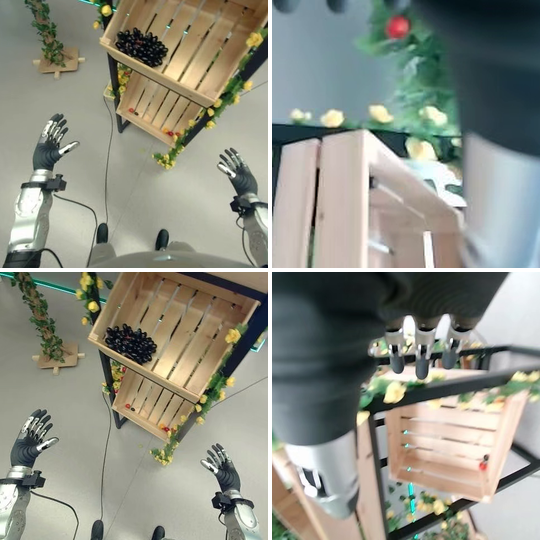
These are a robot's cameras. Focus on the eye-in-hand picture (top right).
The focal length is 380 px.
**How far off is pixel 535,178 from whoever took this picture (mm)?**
I'd estimate 91 mm.

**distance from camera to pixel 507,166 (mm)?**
Roughly 92 mm from the viewpoint.

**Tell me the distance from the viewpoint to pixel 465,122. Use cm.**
9.4 cm or so.

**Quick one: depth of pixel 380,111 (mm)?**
610 mm or so.

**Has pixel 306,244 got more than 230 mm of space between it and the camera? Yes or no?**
yes

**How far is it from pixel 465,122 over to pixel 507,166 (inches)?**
Straight line: 0.5 in.

